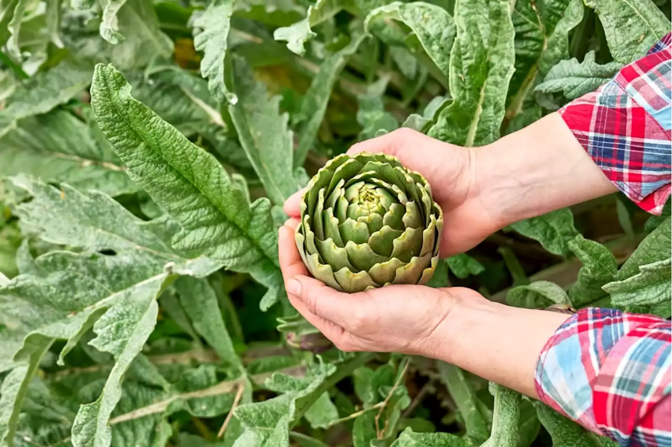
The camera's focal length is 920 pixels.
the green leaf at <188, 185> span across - 5 cm
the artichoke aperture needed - 9 cm
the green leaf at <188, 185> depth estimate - 65 cm
